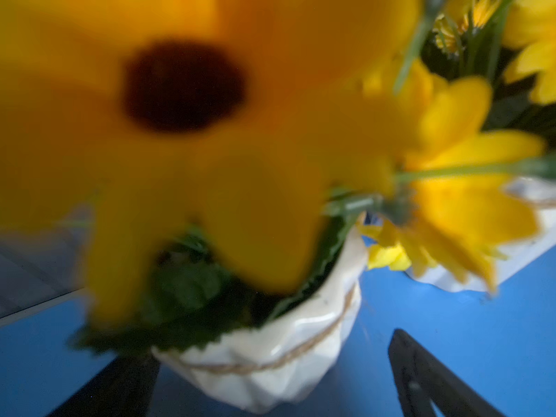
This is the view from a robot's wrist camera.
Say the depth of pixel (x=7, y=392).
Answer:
11.3 cm
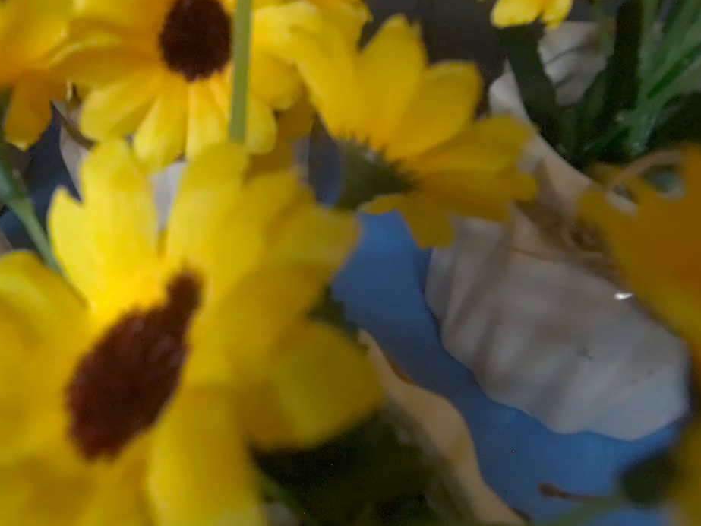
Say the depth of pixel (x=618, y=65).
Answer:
13.6 cm
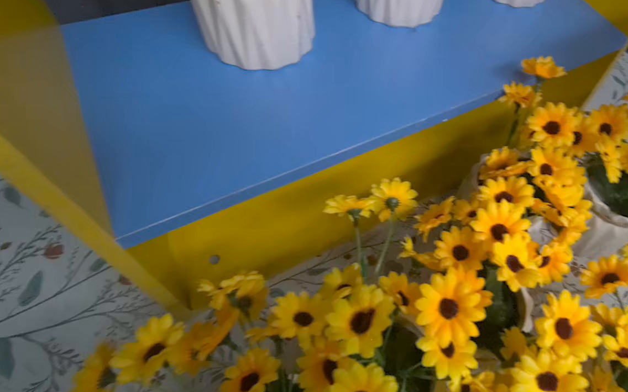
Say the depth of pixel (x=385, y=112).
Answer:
29.1 cm
